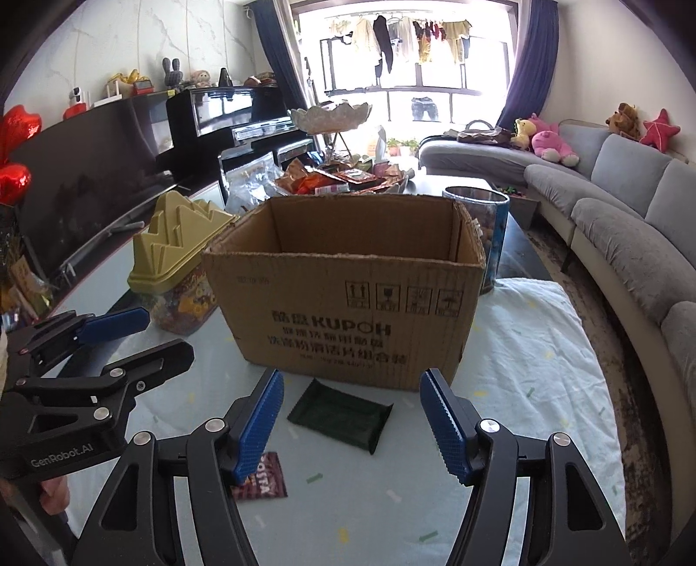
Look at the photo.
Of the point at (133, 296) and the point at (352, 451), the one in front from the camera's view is the point at (352, 451).
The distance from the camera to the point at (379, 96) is 124.6 inches.
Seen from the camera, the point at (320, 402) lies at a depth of 9.8 inches.
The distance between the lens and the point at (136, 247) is 11.3 inches.
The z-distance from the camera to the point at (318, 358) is 10.0 inches.
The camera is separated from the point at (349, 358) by 9.5 inches.
